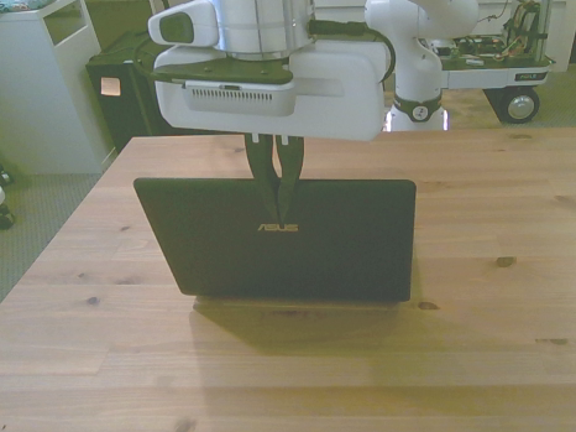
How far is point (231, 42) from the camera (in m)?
0.359
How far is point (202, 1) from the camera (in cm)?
36.3
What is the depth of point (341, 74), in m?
0.379
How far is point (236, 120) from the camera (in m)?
0.420
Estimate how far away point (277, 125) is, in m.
0.413
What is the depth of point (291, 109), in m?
0.403
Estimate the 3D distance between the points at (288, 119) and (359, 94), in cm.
6.6
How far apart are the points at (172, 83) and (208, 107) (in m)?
0.036
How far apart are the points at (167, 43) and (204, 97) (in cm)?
5.3
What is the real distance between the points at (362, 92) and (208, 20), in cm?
12.7
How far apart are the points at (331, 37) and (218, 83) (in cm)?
10.6
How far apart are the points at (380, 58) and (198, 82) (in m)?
0.157
